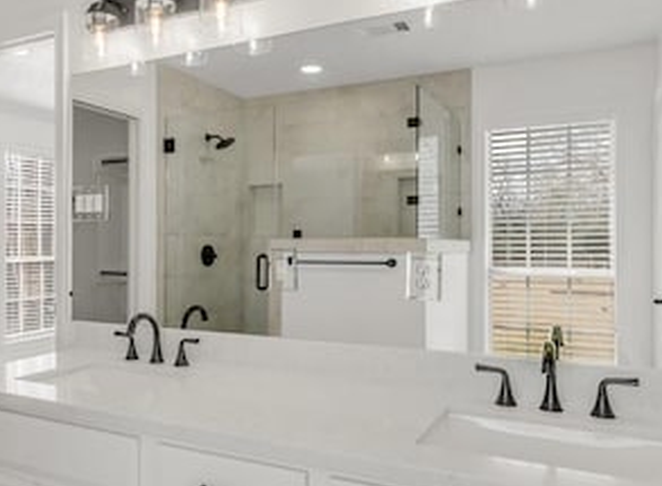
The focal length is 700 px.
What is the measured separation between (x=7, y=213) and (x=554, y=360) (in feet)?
13.1

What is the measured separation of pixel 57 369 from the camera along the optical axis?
2218 millimetres

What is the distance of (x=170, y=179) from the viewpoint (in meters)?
2.45

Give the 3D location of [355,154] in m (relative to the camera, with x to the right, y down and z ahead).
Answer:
(0.06, -0.27, 2.19)

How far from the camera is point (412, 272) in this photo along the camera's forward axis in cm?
211

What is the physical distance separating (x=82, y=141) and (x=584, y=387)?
6.12ft

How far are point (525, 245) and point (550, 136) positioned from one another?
296 millimetres

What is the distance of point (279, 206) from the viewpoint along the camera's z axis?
2294mm

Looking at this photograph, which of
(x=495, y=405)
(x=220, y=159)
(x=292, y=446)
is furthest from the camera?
(x=220, y=159)

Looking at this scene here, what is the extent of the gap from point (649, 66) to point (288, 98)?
3.23 feet

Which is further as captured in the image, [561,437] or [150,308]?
[150,308]

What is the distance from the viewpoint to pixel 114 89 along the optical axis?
251 centimetres

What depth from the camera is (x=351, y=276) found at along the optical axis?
219cm

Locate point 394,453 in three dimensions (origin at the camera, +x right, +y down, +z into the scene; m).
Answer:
(0.12, 0.42, 1.48)

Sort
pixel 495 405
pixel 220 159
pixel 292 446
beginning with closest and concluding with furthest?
pixel 292 446 → pixel 495 405 → pixel 220 159

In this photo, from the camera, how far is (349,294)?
7.20ft

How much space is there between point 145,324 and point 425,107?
48.1 inches

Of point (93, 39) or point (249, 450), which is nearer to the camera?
point (249, 450)

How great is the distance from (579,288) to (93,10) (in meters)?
1.88

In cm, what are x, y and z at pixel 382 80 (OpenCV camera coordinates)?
(14, -49, 214)

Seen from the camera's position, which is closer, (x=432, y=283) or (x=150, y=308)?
(x=432, y=283)

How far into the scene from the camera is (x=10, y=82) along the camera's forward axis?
4.02m

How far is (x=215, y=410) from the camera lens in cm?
176
